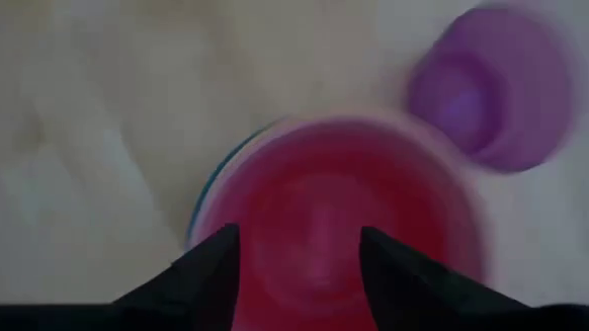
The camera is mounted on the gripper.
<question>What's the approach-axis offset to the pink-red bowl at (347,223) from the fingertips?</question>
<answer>About 3.6 inches</answer>
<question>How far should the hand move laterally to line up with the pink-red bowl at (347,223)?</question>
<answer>1.6 inches to the right</answer>
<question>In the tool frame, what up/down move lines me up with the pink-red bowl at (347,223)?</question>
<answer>1.6 inches down</answer>
